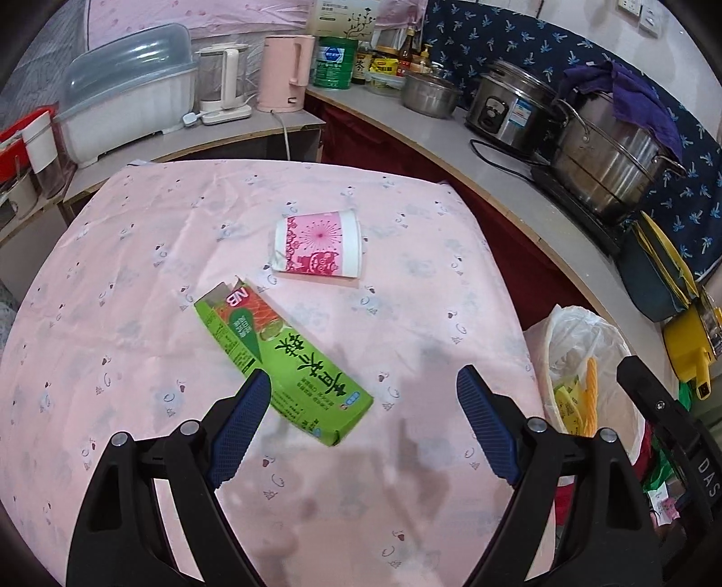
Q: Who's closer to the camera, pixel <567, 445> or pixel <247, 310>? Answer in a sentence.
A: Looking at pixel <567, 445> and pixel <247, 310>, what sits nearer the lens is pixel <567, 445>.
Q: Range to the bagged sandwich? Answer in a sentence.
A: I'd need a view that shows the bagged sandwich, and this one doesn't.
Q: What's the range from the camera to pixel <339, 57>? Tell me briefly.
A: The picture puts pixel <339, 57> at a depth of 60.8 cm.
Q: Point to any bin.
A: <582, 361>
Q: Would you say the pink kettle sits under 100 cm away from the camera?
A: Yep.
